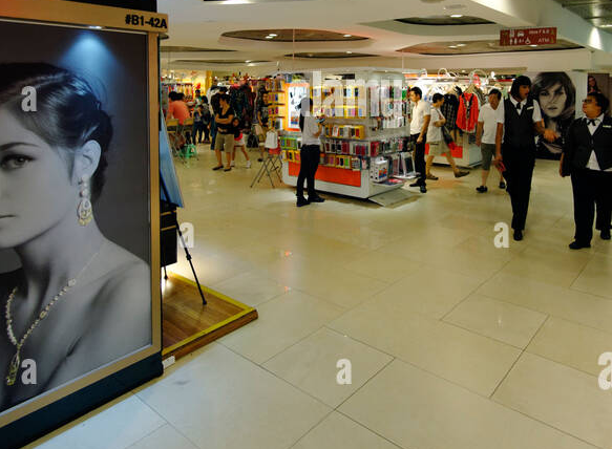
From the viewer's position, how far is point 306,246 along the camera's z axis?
572 centimetres

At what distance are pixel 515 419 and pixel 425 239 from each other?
3.21 meters

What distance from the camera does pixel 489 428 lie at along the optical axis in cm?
267

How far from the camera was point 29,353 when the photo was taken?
109 inches

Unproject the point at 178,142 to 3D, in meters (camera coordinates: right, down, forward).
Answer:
(-3.57, -2.57, 13.40)

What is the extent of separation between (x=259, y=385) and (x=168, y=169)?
1791 millimetres

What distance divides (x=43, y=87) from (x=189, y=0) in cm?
268

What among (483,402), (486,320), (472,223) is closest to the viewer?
(483,402)

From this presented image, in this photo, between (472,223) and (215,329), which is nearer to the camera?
(215,329)

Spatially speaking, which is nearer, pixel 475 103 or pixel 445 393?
pixel 445 393

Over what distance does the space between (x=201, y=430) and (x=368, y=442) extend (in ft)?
3.05

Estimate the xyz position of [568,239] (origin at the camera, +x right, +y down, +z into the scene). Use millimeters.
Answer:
(3393, 142, 5640)

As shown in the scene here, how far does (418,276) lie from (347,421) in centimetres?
215

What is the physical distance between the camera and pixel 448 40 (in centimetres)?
790

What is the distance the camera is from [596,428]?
8.57 ft

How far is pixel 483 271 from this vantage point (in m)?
4.73

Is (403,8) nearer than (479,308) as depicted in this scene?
No

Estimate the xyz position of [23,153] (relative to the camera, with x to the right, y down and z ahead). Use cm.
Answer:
(-146, -41, 251)

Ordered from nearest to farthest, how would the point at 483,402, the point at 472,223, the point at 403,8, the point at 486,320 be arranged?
the point at 483,402 < the point at 486,320 < the point at 403,8 < the point at 472,223

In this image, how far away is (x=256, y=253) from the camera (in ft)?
18.1

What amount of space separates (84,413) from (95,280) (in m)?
0.78

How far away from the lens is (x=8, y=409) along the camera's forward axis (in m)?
2.76

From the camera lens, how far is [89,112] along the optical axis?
8.83 ft
